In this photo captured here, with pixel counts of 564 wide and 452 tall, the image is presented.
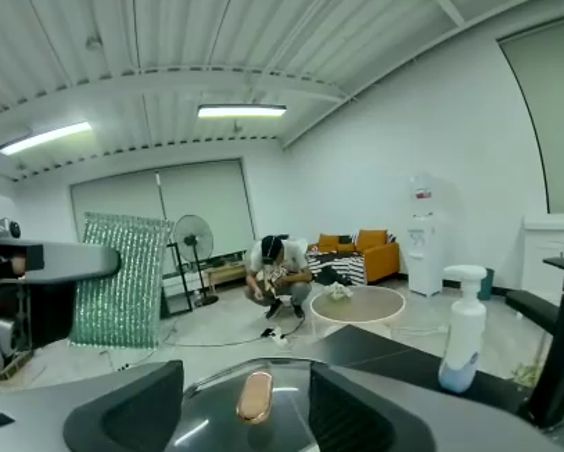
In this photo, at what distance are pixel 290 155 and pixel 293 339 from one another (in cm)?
386.2

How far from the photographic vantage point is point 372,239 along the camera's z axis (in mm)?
3012

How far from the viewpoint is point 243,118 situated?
11.223 feet

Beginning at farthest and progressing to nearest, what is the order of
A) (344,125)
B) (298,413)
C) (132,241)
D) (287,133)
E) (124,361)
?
1. (287,133)
2. (344,125)
3. (124,361)
4. (298,413)
5. (132,241)

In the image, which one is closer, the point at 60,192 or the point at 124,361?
the point at 124,361

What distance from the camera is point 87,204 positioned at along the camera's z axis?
9.471 ft

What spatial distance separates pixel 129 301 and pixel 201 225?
3.092 meters

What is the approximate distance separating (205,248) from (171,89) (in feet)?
7.290

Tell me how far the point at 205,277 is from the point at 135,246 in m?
3.577

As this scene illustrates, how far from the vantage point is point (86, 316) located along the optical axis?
5.03 inches

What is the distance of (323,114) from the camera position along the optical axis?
3406mm

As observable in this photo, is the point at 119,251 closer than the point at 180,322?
Yes

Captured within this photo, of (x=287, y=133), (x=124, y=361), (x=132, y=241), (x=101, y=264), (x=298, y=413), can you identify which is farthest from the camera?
(x=287, y=133)

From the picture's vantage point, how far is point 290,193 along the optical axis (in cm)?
465.0

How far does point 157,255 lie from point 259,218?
4152mm

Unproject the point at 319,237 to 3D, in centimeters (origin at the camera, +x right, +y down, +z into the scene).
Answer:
(72.1, 21.8, 404.7)

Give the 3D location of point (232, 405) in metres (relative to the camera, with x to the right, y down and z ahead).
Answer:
(-0.066, 0.268, 0.237)

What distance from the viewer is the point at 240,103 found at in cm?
292.4

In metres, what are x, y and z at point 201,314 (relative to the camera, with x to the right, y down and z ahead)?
(-1.093, 1.207, 2.554)

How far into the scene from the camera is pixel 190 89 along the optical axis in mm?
2058

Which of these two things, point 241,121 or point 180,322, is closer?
point 180,322

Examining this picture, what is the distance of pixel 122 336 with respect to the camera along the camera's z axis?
0.142 meters

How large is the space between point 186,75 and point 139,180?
2.311 m
